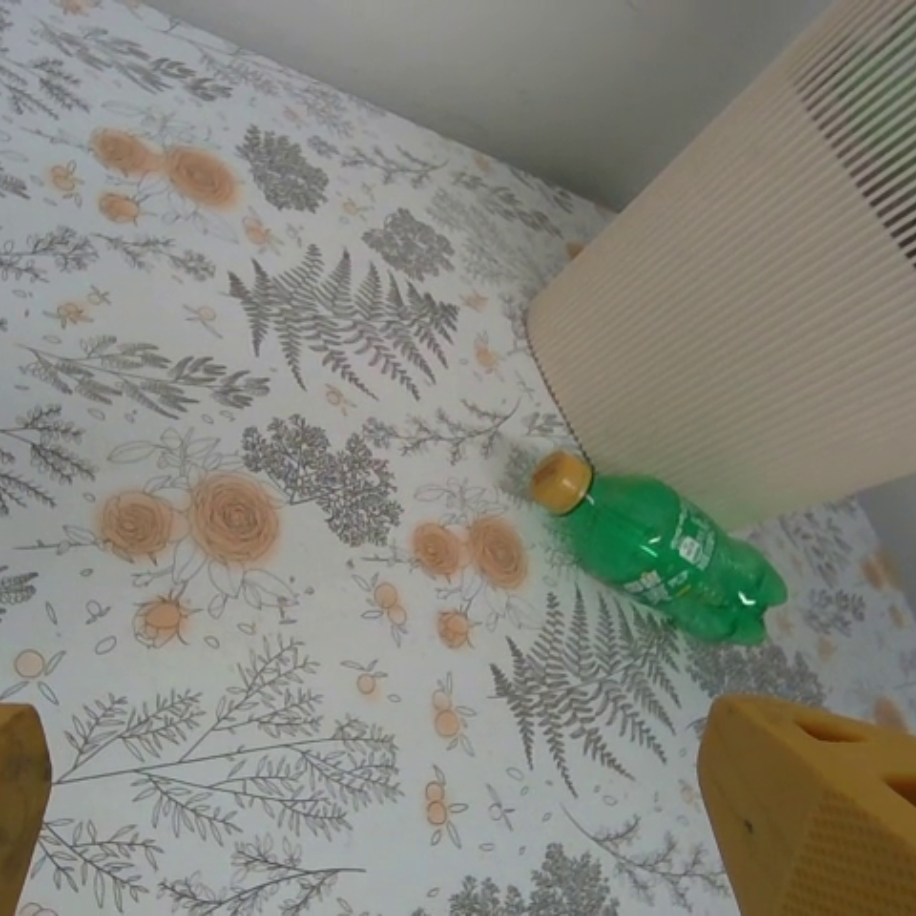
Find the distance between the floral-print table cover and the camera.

about 317 millimetres

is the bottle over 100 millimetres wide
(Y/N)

N

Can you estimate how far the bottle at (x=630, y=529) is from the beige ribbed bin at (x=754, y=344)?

about 111 millimetres

